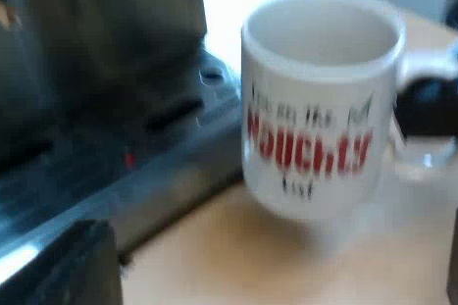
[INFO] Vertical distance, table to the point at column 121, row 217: 4.5 centimeters
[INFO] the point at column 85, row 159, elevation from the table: 5.5 centimeters
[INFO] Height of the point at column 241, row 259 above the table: 0.0 centimeters
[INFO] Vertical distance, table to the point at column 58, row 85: 7.0 centimeters
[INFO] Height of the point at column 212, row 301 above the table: 0.0 centimeters
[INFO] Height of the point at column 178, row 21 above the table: 8.0 centimeters
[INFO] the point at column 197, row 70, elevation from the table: 5.7 centimeters
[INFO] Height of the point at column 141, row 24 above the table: 9.1 centimeters
